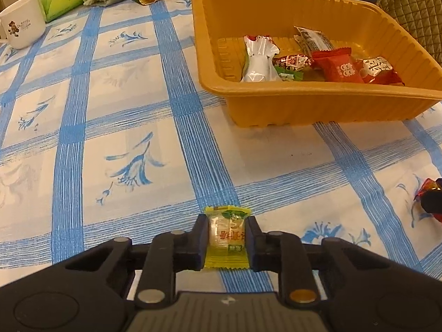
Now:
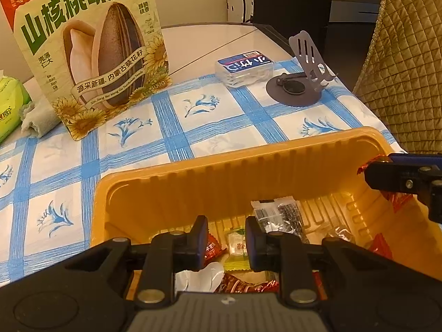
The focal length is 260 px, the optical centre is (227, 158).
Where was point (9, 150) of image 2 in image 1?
[71, 16]
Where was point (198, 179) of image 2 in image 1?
out of view
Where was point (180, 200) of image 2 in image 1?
[247, 13]
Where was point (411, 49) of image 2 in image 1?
[410, 6]
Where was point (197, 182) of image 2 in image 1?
[262, 1]
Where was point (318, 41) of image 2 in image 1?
out of view
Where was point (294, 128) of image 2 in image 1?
hidden
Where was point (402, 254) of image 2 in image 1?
[401, 71]
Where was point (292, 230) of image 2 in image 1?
[323, 40]
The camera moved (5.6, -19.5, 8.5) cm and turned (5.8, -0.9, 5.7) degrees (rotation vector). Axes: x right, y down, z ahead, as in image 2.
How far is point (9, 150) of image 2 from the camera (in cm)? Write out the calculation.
In image 1: (71, 16)
Lens distortion: too large to triangulate
Estimated depth ~ 33.9 cm
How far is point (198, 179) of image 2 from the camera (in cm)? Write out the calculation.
In image 1: out of view, so can't triangulate
Estimated depth ~ 21.9 cm
